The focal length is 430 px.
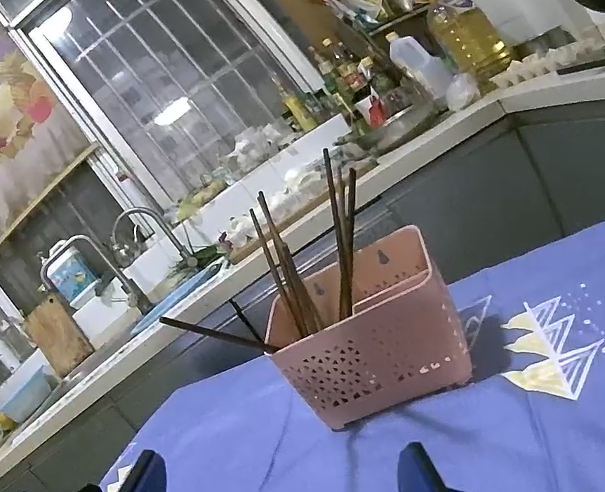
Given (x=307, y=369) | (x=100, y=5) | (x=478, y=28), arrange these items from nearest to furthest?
(x=307, y=369) → (x=478, y=28) → (x=100, y=5)

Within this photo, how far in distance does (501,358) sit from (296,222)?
2.046ft

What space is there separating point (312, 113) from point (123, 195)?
70.4 centimetres

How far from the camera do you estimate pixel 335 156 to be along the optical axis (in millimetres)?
1092

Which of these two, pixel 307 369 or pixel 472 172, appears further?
pixel 472 172

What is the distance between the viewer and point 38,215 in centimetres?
141.4

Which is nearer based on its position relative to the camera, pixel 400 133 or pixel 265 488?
pixel 265 488

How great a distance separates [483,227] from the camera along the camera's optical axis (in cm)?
93.1

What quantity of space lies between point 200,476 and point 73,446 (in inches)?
26.41

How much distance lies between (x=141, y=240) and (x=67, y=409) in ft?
2.302

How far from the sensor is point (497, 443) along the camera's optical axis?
26.2 cm

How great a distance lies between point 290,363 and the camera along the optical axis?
0.362 metres

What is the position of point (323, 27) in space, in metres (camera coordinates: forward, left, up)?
(1.428, -0.081, 0.805)

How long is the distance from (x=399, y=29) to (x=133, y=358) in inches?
47.68

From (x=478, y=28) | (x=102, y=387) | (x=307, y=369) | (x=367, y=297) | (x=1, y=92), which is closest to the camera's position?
(x=307, y=369)

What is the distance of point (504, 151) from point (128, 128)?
4.255 ft

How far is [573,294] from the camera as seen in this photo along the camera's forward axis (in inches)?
13.90

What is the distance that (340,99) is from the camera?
138.5 centimetres

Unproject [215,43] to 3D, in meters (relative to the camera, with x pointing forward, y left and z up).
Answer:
(1.573, 0.328, 0.827)

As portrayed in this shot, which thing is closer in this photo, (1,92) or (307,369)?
(307,369)

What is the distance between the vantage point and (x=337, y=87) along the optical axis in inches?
55.50

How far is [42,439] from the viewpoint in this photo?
87.7 centimetres

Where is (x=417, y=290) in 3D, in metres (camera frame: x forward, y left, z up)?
(0.330, -0.090, -0.032)
